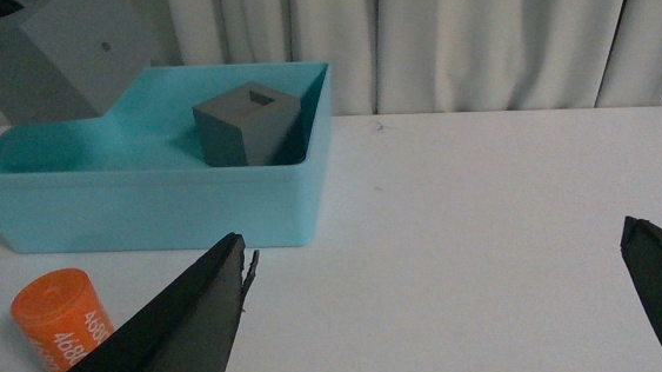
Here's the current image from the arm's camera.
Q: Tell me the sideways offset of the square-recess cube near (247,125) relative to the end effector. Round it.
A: 6 inches left, more or less.
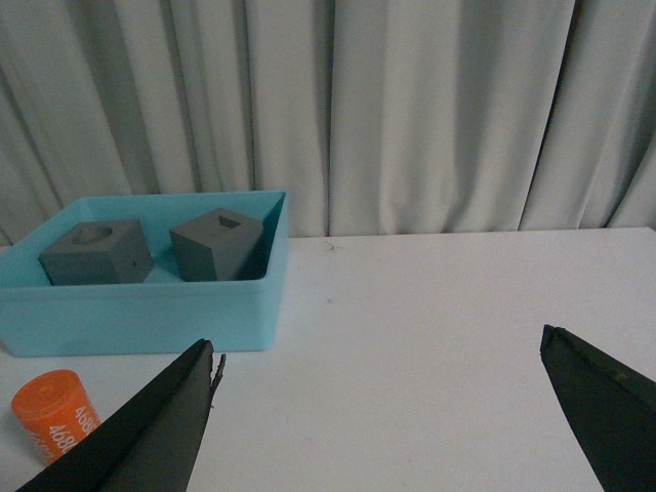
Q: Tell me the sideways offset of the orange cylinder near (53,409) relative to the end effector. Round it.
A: 9 inches left, more or less.
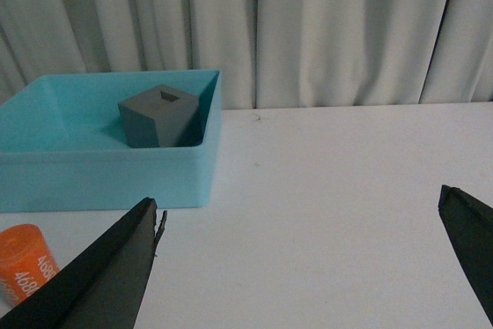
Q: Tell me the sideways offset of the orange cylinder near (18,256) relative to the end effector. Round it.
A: 9 inches left, more or less.
